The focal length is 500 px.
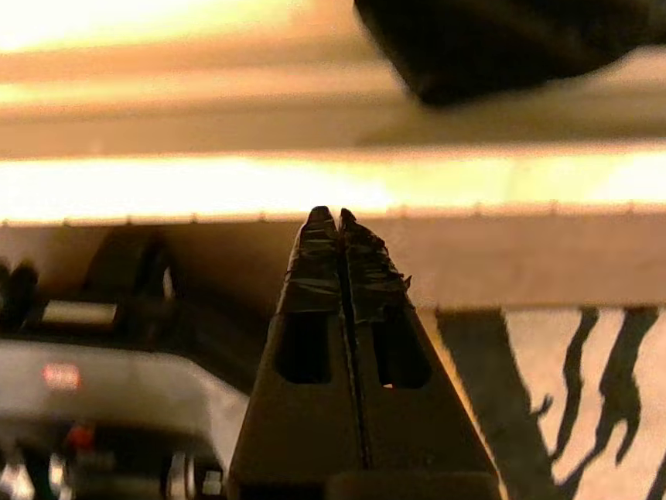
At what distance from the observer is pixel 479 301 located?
669 millimetres

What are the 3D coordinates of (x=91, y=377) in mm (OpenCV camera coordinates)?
(-217, 114, 426)

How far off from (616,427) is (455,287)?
353 millimetres

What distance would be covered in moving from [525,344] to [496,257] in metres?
0.145

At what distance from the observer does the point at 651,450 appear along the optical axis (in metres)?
0.787

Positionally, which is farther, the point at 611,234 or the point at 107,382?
the point at 611,234

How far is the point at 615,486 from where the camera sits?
0.831 meters

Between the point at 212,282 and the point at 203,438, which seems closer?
the point at 203,438

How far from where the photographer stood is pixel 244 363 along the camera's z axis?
45.4 centimetres

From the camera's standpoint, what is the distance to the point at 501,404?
29.62 inches

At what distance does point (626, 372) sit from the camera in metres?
0.714

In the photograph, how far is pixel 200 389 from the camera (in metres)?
0.428

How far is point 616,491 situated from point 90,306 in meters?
0.854

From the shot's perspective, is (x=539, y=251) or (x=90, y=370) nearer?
(x=90, y=370)

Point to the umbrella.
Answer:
[527,31]

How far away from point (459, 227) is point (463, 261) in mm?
50

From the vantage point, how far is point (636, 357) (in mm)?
702

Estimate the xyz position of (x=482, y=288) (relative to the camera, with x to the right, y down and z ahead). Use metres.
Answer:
(0.188, 0.049, 0.658)
